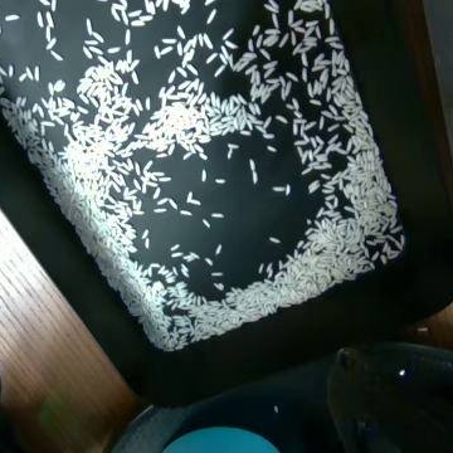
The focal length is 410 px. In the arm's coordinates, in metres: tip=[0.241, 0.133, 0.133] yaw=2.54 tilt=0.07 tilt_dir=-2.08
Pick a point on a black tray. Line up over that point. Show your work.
Black tray: at (398, 295)
Where the gripper would land: (167, 193)
Gap right in the picture ≈ 0.130 m
Gap up in the picture ≈ -0.051 m
Picture right, in the arm's axes = (cos(yaw), sin(yaw)) = (cos(2.54), sin(2.54)) = (-0.824, 0.566)
Picture up, in the arm's axes = (-sin(yaw), cos(yaw)) = (-0.566, -0.824)
Move = gap right * picture right + gap up * picture up = 0.130 * (-0.824, 0.566) + (-0.051) * (-0.566, -0.824) = (-0.078, 0.116) m
New position = tip + move = (0.241, 0.133) + (-0.078, 0.116) = (0.163, 0.249) m
Distance to move = sqrt((-0.078)^2 + 0.116^2) = 0.140 m
Lined up before the move (within 0.02 m)? 0.140 >= 0.02, so no
